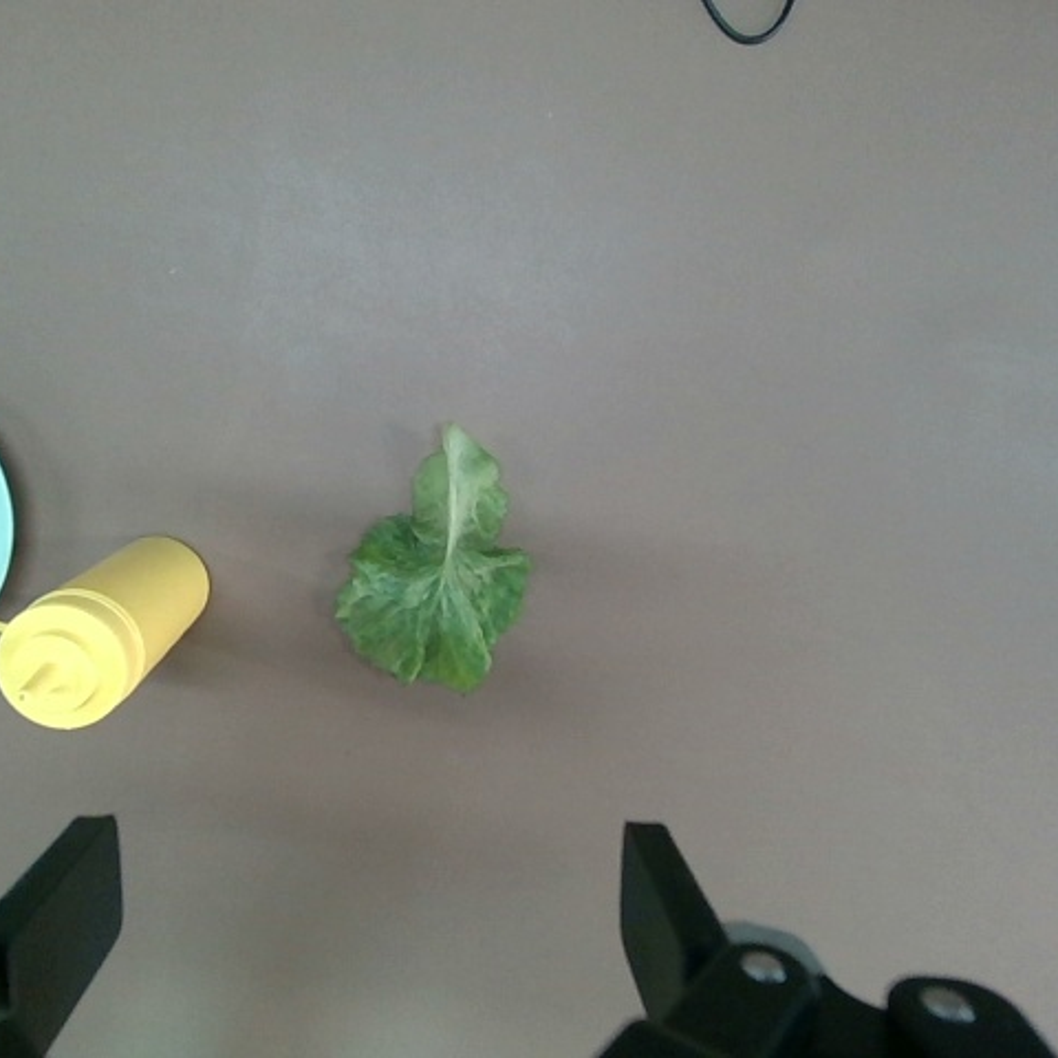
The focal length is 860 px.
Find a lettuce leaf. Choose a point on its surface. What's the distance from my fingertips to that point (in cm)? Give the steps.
Where the fingertips would meet: pixel (379, 843), depth ≈ 16.4 cm
Lettuce leaf: pixel (439, 578), depth ≈ 54.4 cm
Ahead = object depth - fingertip depth = 54.4 - 16.4 = 38.0 cm
Right of the fingertips ≈ 1.4 cm
Down from the fingertips ≈ -3.0 cm
Total distance = sqrt(ahead^2 + right^2 + down^2) = sqrt(38.0^2 + 1.4^2 + (-3.0)^2) = 38.1 cm
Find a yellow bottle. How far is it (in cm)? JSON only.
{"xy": [100, 638], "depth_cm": 39.8}
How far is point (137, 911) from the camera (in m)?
0.599
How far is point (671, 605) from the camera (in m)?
0.571
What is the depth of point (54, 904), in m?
0.123
